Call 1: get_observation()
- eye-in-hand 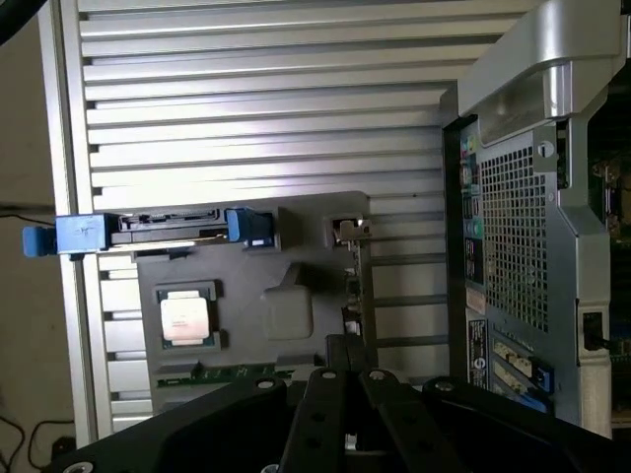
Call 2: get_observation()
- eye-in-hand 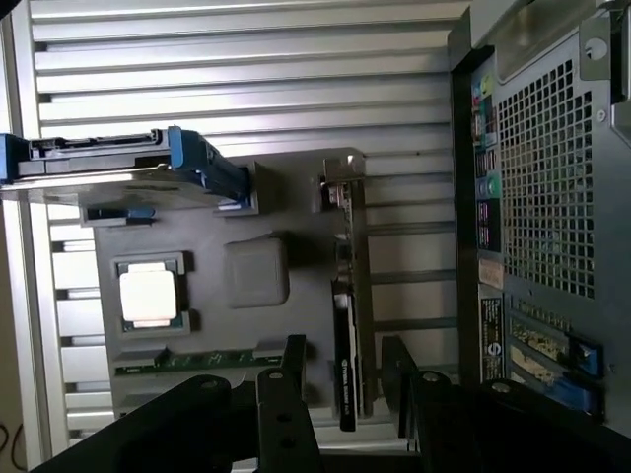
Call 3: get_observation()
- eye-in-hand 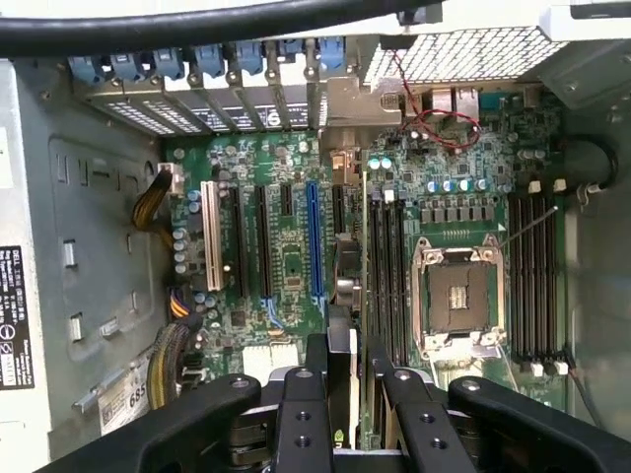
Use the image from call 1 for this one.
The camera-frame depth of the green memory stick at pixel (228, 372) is 34.8 cm.
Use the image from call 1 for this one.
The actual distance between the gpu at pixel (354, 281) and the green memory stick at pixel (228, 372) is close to 15.0 cm.
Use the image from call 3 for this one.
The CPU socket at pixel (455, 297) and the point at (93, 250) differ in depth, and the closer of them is the point at (93, 250).
